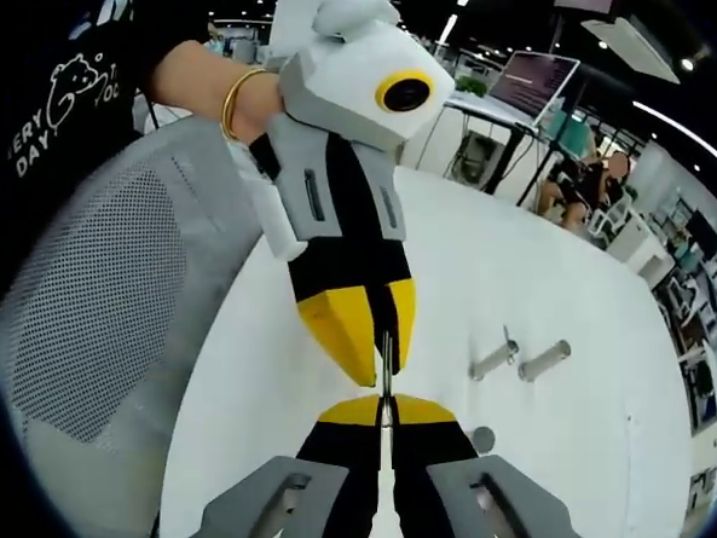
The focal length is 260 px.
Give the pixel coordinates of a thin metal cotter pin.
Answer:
(386,371)

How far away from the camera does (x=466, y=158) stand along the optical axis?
2.101m

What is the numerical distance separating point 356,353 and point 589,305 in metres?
0.469

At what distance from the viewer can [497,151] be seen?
1.736 meters

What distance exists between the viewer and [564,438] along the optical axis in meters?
0.165

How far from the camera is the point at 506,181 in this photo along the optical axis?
5.687 feet

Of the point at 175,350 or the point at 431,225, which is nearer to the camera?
the point at 175,350

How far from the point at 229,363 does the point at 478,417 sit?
0.225 meters

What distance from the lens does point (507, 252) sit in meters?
0.360

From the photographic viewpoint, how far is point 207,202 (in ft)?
0.769

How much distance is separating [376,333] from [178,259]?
214 millimetres

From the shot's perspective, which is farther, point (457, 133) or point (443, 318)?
point (457, 133)

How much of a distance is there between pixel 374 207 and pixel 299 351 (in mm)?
141

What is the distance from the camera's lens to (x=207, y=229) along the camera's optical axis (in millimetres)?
240

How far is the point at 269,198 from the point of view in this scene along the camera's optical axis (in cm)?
9.4

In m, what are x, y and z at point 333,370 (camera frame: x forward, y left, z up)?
(0.201, 0.022, -0.084)

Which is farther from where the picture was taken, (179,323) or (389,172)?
(179,323)

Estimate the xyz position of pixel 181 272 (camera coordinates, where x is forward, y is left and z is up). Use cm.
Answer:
(21.8, 18.2, -0.1)
